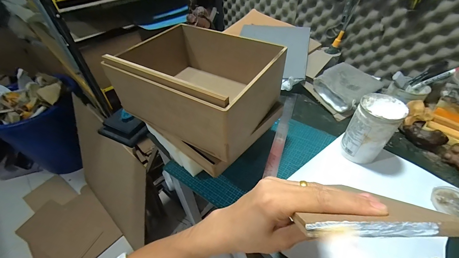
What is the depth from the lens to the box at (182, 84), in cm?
40.7
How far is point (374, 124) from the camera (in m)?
0.394
